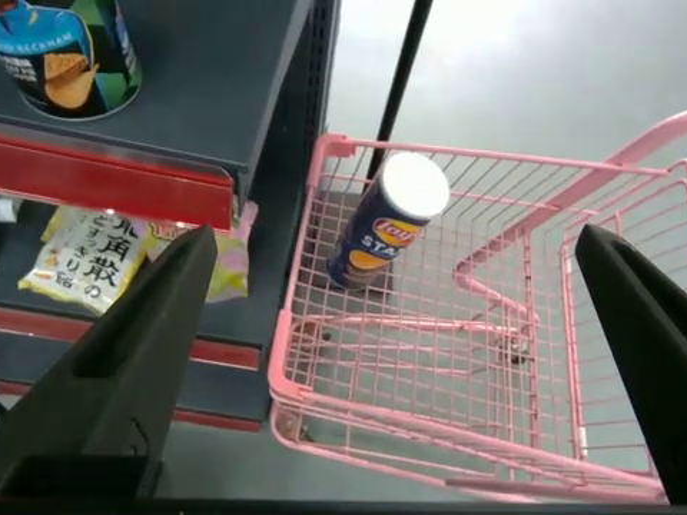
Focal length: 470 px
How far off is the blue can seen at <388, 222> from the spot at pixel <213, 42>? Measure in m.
about 0.222 metres
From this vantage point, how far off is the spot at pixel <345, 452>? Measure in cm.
about 103.0 centimetres
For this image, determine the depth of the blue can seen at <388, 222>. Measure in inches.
about 18.1 inches
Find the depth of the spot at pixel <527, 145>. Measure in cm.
about 161.7 centimetres
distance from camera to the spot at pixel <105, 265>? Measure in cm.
about 65.4 centimetres
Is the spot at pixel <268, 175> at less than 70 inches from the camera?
yes
